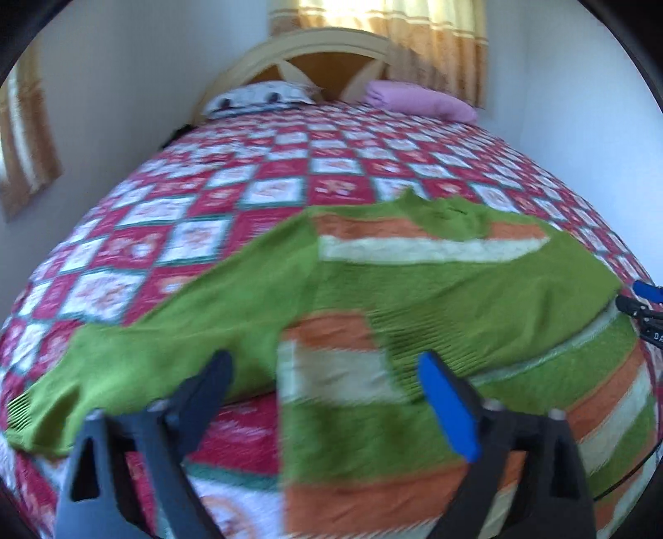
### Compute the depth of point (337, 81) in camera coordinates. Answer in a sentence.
The z-distance from the camera to point (337, 81) is 46.2 inches.

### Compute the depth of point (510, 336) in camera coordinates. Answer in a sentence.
The z-distance from the camera to point (510, 336) is 5.8 inches.

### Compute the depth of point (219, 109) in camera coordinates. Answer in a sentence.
The z-distance from the camera to point (219, 109) is 40.1 inches.

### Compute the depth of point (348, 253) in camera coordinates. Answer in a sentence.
The z-distance from the camera to point (348, 253) is 8.8 inches.

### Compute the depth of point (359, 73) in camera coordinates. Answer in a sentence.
The z-distance from the camera to point (359, 73) is 44.5 inches.

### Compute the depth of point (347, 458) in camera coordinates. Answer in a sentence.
The z-distance from the camera to point (347, 458) is 4.4 inches.

